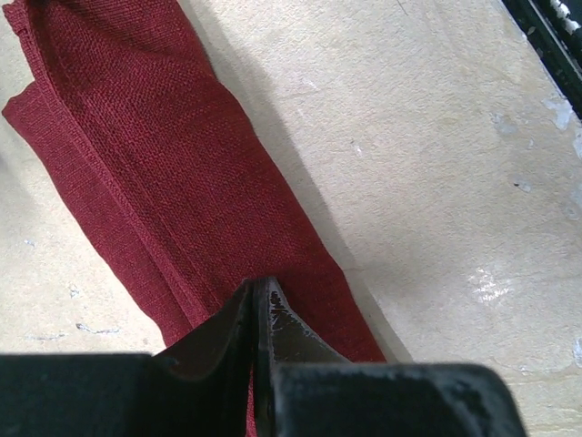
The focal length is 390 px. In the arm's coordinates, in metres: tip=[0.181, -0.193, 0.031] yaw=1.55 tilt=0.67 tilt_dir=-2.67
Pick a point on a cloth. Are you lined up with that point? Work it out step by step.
Cloth: pixel (128, 118)
Going straight down, the gripper lands at: (281, 268)
Gap right in the image ≈ -0.052 m
Gap up in the image ≈ 0.062 m
Image right, in the arm's axes = (cos(yaw), sin(yaw)) = (cos(1.55), sin(1.55)) = (0.021, 1.000)
Image up, in the arm's axes = (-sin(yaw), cos(yaw)) = (-1.000, 0.021)
Move = gap right * image right + gap up * image up = -0.052 * (0.021, 1.000) + 0.062 * (-1.000, 0.021) = (-0.063, -0.051) m
New position = tip + move = (0.181, -0.193) + (-0.063, -0.051) = (0.118, -0.244) m
Length of the move = sqrt((-0.063)^2 + (-0.051)^2) = 0.081 m
Lined up (within 0.02 m)? 0.081 >= 0.02, so no
